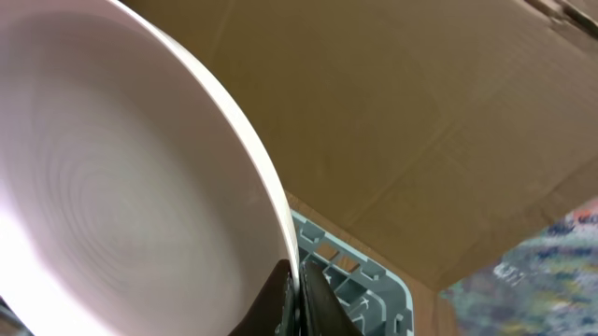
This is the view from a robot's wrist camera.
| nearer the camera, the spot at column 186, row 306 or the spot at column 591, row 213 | the spot at column 186, row 306 |
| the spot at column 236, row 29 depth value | 19 inches |
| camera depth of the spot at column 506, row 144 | 17 inches |
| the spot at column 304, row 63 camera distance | 18 inches |
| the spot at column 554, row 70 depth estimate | 15 inches |
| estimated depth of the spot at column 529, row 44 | 15 inches |
